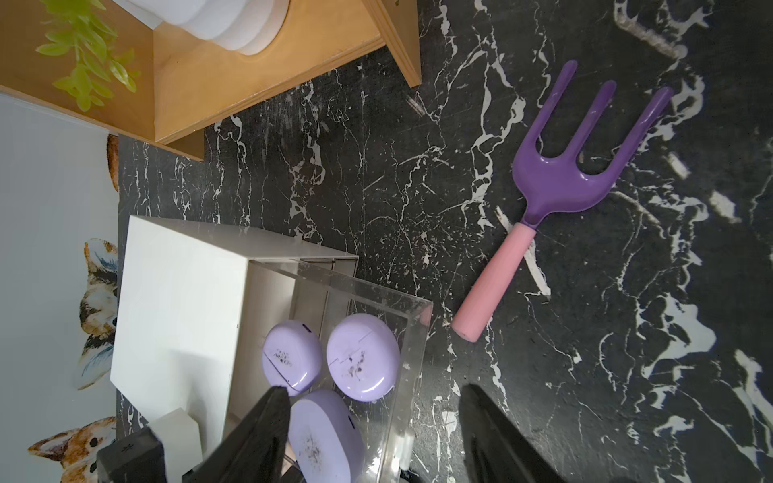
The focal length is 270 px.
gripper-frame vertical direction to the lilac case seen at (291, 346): Down
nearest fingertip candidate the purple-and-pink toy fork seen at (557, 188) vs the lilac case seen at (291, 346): The lilac case
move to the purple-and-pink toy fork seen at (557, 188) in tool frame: 14.2 cm right; 2.9 cm up; 14.8 cm forward
